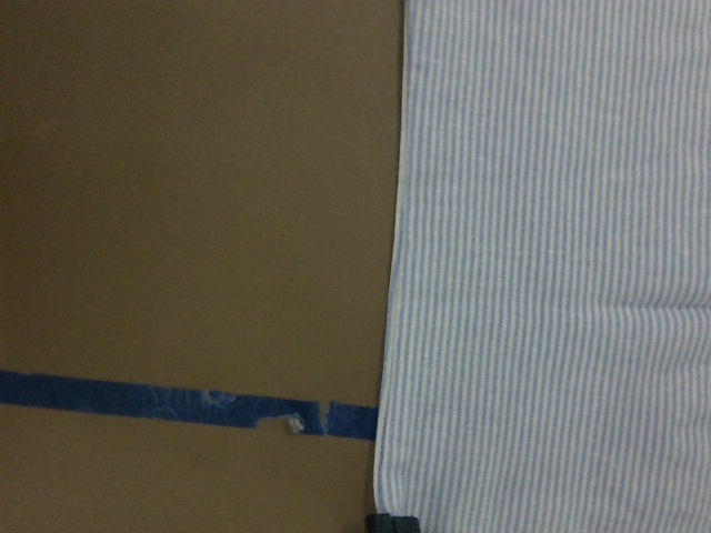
(1) From this vantage point, how far off is pixel (67, 360)?
Solution: That's 0.152 m.
(2) Work out how far pixel (596, 127) is from the camera's viewpoint.
Solution: That's 0.160 m.
(3) Estimate the true distance between pixel (596, 127) and pixel (249, 41).
Solution: About 0.109 m, straight-line.
(4) distance from camera to pixel (634, 38)?
Solution: The camera is 0.160 m from pixel (634, 38).
(5) Find the distance between pixel (370, 61) and the camera.
Solution: It's 0.156 m away.
(6) the depth at pixel (359, 311)?
Solution: 0.157 m from the camera.
(7) Next, the distance between pixel (176, 90) and pixel (370, 61).
Solution: Roughly 0.058 m in a straight line.
(8) How far away from the viewer does pixel (249, 41) sit?
Solution: The camera is 0.154 m from pixel (249, 41).
